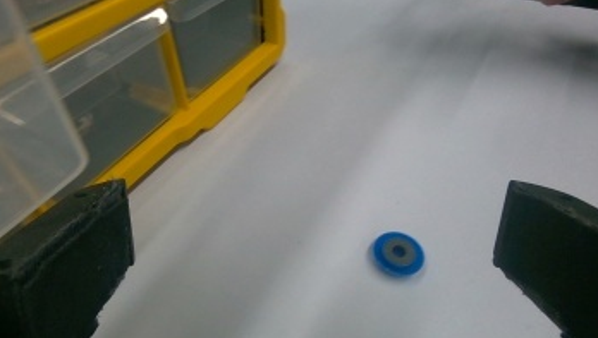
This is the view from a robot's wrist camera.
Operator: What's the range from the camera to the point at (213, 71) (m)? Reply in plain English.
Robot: Roughly 0.305 m.
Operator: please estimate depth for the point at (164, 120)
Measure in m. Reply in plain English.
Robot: It's 0.273 m away.
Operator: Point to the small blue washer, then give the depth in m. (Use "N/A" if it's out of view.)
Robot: (399, 253), 0.222 m
